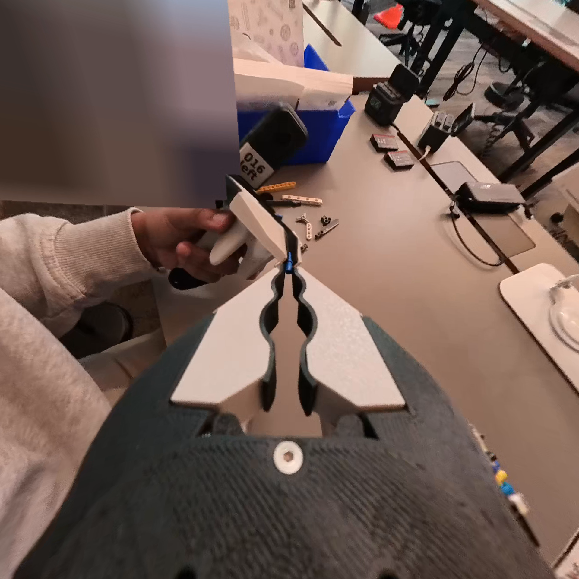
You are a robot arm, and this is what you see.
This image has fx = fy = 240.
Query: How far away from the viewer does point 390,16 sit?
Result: roughly 255 centimeters
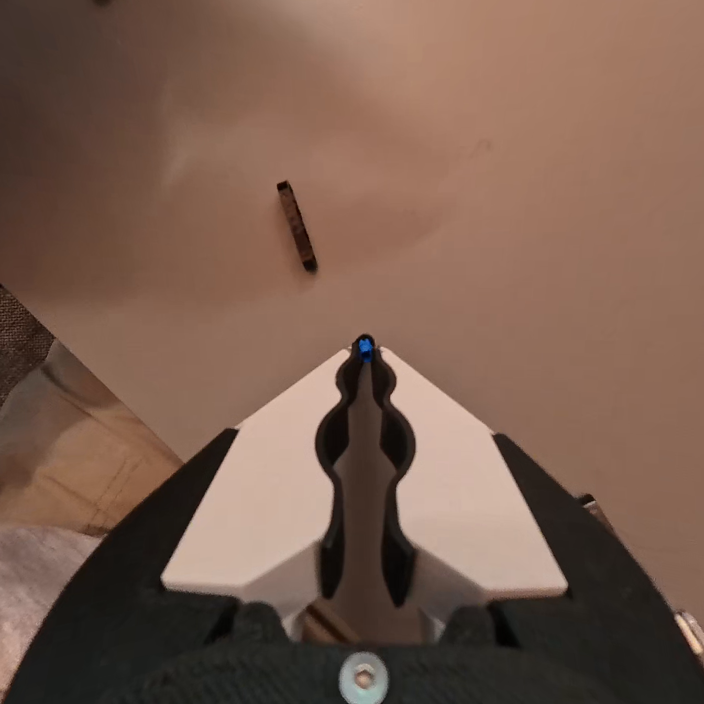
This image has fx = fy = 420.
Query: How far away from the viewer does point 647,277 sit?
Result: roughly 15 centimeters
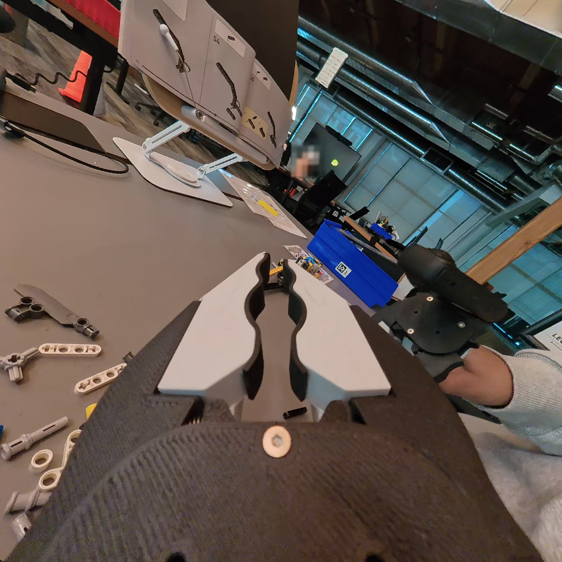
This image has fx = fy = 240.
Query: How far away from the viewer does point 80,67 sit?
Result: roughly 212 centimeters
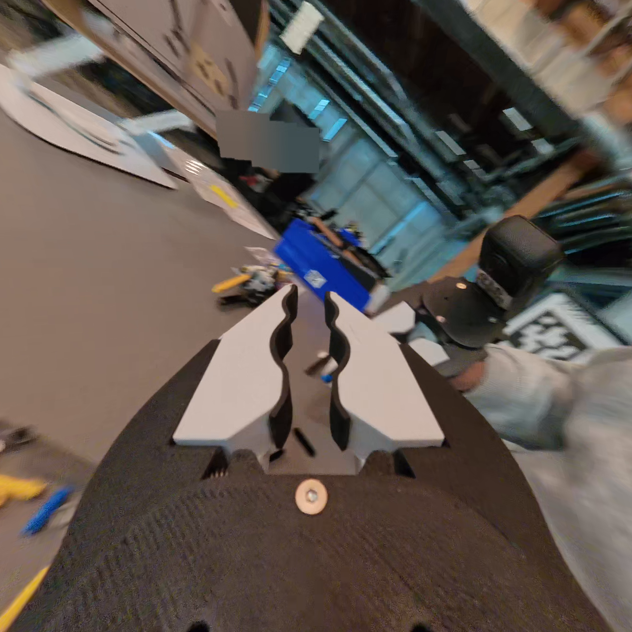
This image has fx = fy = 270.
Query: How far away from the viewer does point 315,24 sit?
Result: roughly 224 centimeters
